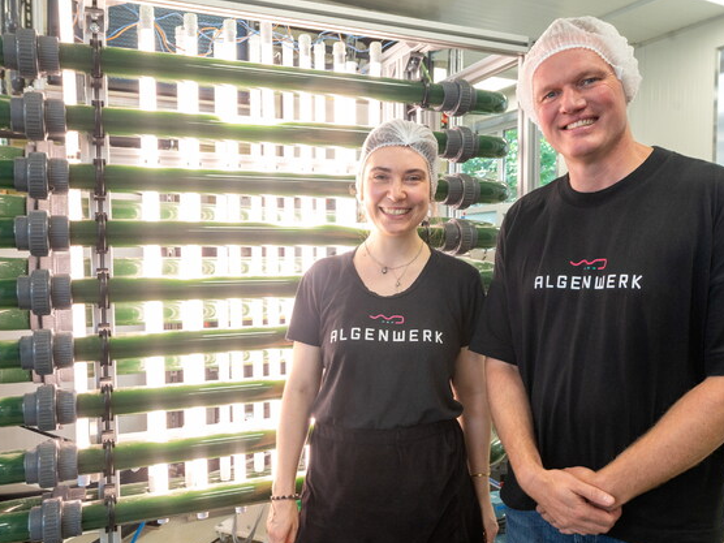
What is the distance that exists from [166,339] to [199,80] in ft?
2.24

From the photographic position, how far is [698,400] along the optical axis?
3.34 feet

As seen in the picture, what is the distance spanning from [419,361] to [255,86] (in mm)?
851

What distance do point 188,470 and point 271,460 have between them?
0.28m

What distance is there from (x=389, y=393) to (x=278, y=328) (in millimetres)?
430

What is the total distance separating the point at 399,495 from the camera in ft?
4.29

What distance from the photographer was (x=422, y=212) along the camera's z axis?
142cm

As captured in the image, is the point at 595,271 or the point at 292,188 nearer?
the point at 595,271

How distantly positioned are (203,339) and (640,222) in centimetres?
107

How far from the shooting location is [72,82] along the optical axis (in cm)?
159

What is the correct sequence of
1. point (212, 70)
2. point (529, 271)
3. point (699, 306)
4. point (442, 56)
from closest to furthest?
point (699, 306), point (529, 271), point (212, 70), point (442, 56)

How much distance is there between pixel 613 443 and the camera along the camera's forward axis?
110cm

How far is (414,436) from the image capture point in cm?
132

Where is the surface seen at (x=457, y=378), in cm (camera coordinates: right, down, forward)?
(24, 27, 148)

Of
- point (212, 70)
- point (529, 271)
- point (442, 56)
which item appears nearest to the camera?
point (529, 271)

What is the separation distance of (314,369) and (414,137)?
0.64 meters

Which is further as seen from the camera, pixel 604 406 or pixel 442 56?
pixel 442 56

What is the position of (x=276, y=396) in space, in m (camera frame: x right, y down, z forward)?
(-0.24, 0.35, 1.62)

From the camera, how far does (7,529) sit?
55.6 inches

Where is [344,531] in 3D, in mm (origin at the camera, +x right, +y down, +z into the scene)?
(-40, 597, 1329)

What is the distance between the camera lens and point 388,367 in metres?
1.34

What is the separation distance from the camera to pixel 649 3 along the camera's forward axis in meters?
4.56

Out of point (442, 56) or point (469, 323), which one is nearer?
point (469, 323)
